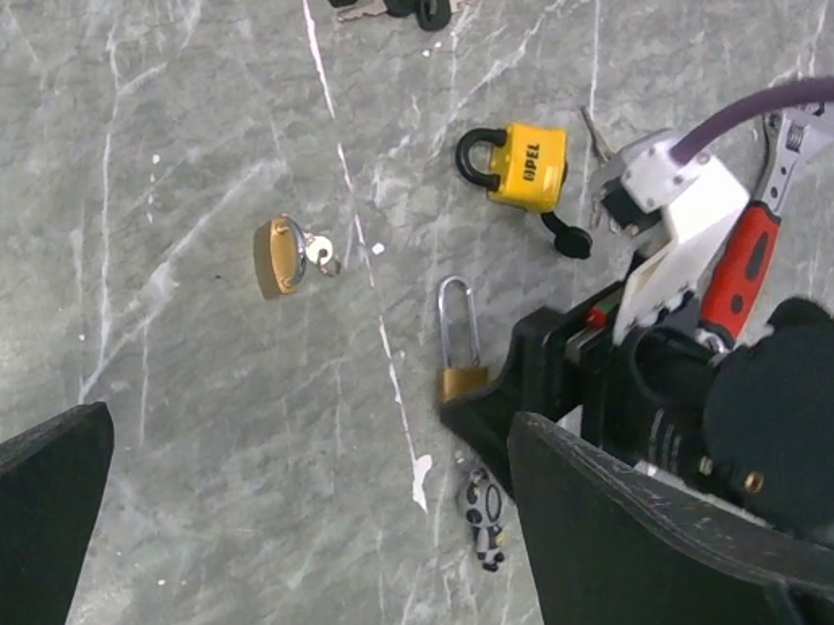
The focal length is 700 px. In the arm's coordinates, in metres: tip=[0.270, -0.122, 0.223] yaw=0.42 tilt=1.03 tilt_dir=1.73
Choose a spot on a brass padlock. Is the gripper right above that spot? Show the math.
Brass padlock: pixel (279, 238)
Where the gripper would land: (154, 414)
Error right in the image: about 0.050 m
Error up in the image: about 0.085 m
Image right, in the arm's axes = (cos(yaw), sin(yaw)) = (cos(0.42), sin(0.42)) = (0.913, 0.408)
Image up, in the arm's axes = (-sin(yaw), cos(yaw)) = (-0.408, 0.913)
Move = error right * image right + error up * image up = 0.050 * (0.913, 0.408) + 0.085 * (-0.408, 0.913) = (0.011, 0.098) m
New position = tip + move = (0.270, -0.122) + (0.011, 0.098) = (0.281, -0.024) m
Distance to move = sqrt(0.011^2 + 0.098^2) = 0.099 m
Lined up (within 0.02 m)? 0.099 >= 0.02, so no
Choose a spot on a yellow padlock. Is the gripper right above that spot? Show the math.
Yellow padlock: pixel (522, 185)
Where the gripper would land: (154, 414)
Error right in the image: about 0.197 m
Error up in the image: about 0.133 m
Image right, in the arm's axes = (cos(yaw), sin(yaw)) = (cos(0.42), sin(0.42)) = (0.913, 0.408)
Image up, in the arm's axes = (-sin(yaw), cos(yaw)) = (-0.408, 0.913)
Move = error right * image right + error up * image up = 0.197 * (0.913, 0.408) + 0.133 * (-0.408, 0.913) = (0.126, 0.202) m
New position = tip + move = (0.270, -0.122) + (0.126, 0.202) = (0.396, 0.080) m
Distance to move = sqrt(0.126^2 + 0.202^2) = 0.238 m
Lined up (within 0.02 m)? 0.238 >= 0.02, so no
